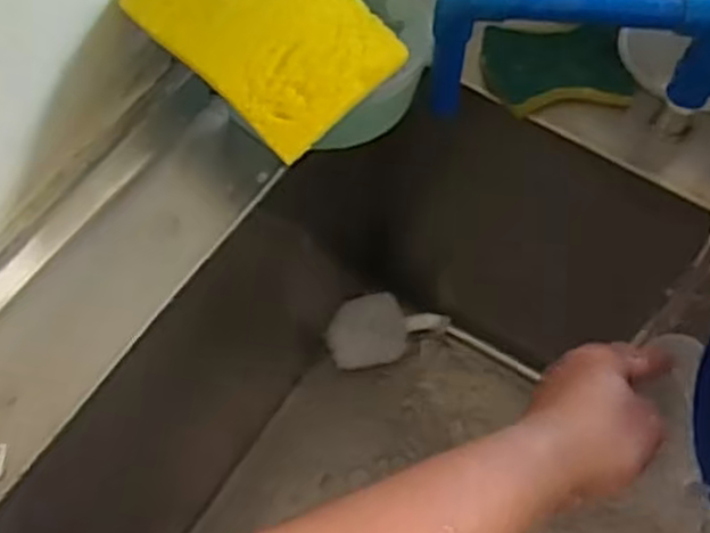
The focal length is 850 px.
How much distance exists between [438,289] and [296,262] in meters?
0.158

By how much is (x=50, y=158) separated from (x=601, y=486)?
0.363 meters

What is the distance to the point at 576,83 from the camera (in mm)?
575

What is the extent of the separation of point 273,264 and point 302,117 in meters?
0.368

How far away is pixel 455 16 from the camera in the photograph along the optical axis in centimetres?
49.2

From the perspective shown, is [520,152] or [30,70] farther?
[520,152]

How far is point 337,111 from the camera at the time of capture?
481mm

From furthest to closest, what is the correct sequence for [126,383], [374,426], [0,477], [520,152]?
[374,426] > [520,152] > [126,383] > [0,477]

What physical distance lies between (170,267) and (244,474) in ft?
1.293

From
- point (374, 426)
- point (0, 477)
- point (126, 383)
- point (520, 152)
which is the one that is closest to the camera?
point (0, 477)

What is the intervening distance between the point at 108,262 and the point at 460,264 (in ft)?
1.470

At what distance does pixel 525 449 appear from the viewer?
41.9 centimetres

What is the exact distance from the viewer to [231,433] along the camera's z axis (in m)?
0.856

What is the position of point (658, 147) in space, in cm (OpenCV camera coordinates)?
(21.1, -8.3, 58.2)

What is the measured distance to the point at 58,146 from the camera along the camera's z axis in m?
0.521

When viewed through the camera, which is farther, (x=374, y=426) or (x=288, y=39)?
(x=374, y=426)

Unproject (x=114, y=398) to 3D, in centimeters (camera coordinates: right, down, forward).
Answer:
(-14.2, 7.7, 51.8)

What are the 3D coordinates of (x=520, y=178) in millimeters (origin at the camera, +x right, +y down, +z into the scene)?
(160, -86, 817)

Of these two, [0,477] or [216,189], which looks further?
[216,189]

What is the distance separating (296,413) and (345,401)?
0.170 feet

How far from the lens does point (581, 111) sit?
57.9 centimetres

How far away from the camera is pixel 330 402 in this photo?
34.83 inches

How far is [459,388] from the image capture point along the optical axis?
34.64 inches
